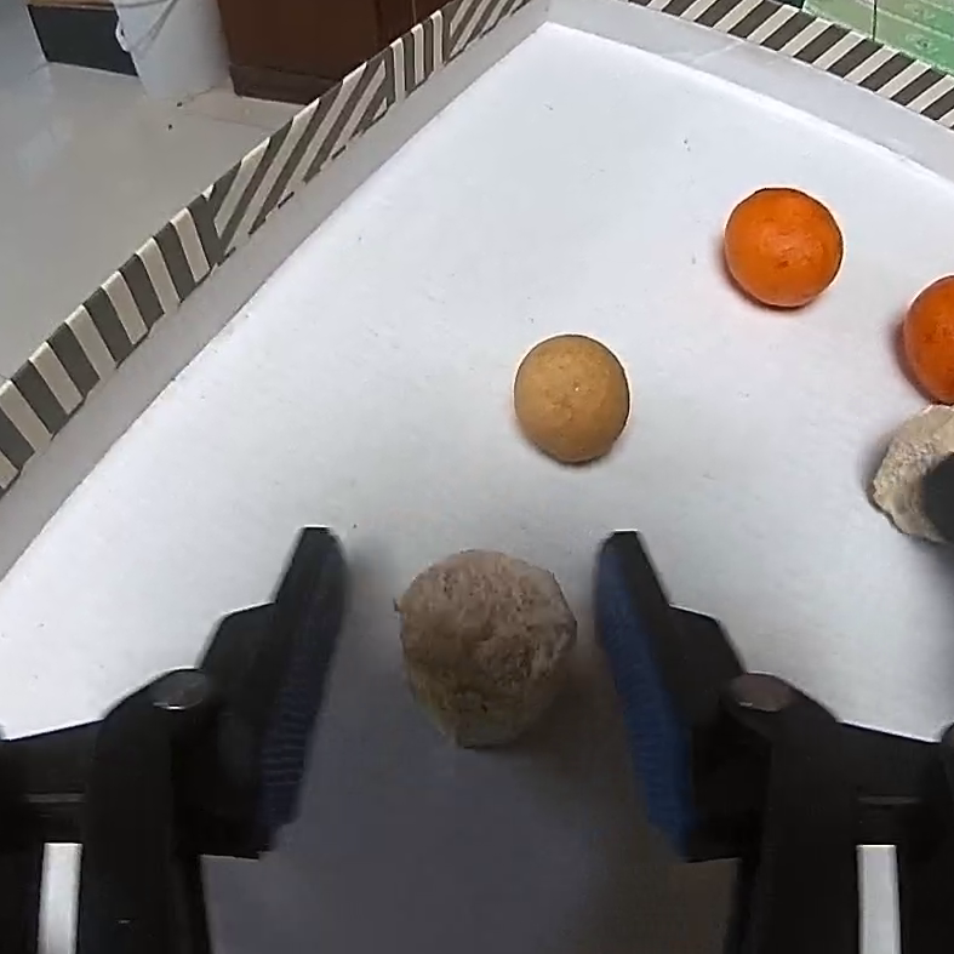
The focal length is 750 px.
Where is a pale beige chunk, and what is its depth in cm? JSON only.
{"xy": [924, 455], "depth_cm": 13.0}
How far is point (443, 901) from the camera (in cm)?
10.1
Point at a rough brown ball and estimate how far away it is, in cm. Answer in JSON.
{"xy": [485, 647], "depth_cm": 10.9}
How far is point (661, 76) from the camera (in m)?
0.24
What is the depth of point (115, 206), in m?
1.39
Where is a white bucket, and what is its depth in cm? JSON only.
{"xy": [167, 9], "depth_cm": 145.9}
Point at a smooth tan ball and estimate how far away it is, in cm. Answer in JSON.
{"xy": [570, 396], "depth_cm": 13.9}
